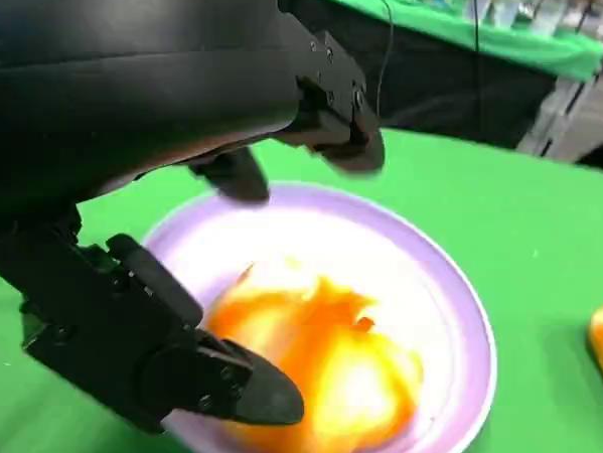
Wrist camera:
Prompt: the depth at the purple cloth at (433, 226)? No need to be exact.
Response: This image doesn't seem to have a purple cloth in it.

Prompt: For the log: distance between the plate at (452, 289) and the spot at (487, 71)? No need to be exact.
Response: 794 millimeters

